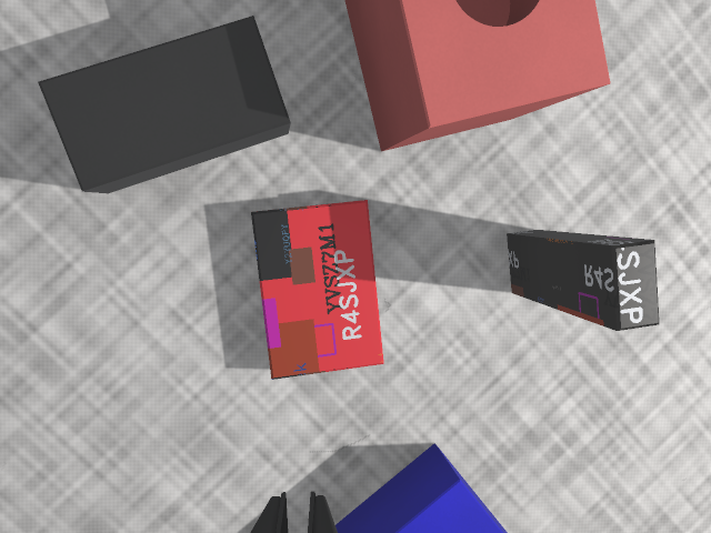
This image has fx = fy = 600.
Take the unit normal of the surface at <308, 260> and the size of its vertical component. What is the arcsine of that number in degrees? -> 90 deg
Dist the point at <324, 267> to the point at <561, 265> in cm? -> 7.6 cm
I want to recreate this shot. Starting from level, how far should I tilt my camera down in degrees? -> 80 deg
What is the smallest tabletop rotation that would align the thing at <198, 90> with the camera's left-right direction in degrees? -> 19 deg
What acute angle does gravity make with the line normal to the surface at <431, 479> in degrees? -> 90 deg
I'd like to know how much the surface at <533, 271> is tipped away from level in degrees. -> 90 deg
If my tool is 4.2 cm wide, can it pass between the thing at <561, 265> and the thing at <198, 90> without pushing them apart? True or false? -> true
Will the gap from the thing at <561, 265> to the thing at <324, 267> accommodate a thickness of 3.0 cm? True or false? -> true
